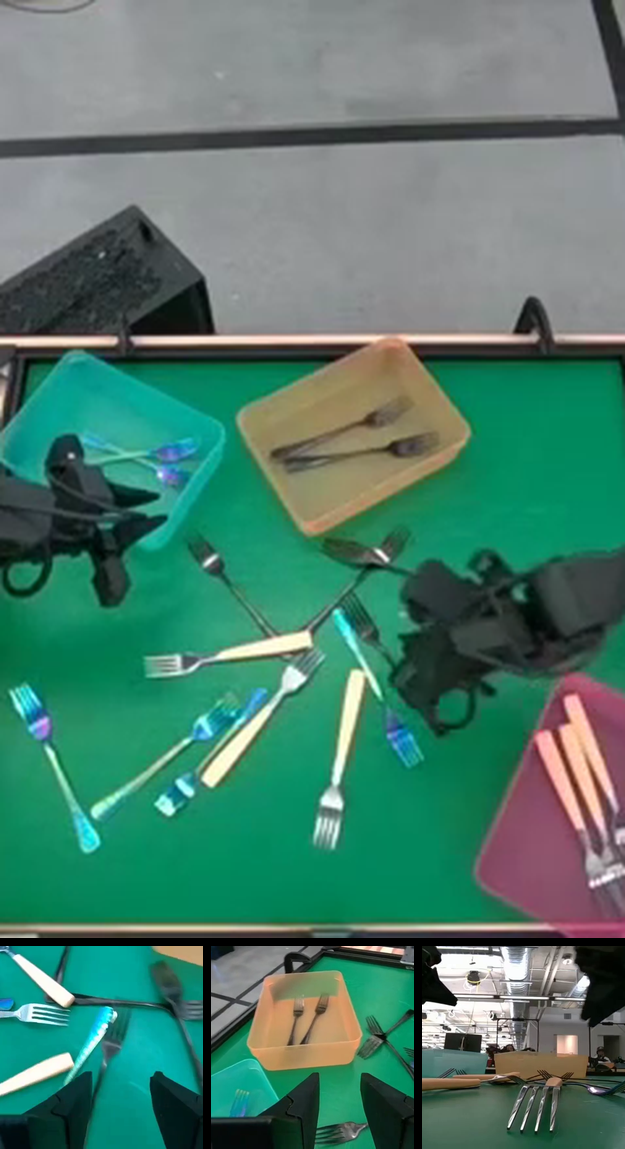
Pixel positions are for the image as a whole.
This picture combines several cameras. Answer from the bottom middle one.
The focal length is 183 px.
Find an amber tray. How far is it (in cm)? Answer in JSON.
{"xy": [305, 1019], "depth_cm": 42.7}
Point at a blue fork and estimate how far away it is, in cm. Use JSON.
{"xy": [240, 1101], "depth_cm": 28.0}
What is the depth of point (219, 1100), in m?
0.27
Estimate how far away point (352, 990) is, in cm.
51.6
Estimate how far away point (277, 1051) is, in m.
0.28
